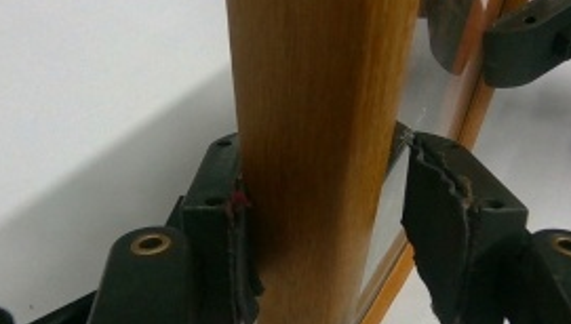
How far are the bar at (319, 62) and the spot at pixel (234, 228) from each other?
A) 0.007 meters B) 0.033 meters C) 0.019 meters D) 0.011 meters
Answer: B
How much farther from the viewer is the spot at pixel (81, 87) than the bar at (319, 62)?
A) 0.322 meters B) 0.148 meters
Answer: B
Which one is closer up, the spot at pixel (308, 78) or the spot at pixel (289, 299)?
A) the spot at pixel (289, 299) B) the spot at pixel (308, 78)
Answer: B
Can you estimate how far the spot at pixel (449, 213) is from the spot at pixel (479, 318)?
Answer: 0.019 meters
